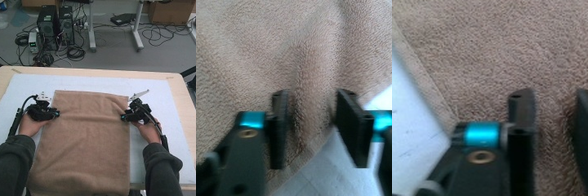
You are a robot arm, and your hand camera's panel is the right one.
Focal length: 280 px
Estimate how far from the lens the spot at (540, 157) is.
Depth: 0.090 m.
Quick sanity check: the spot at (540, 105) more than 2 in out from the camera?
yes
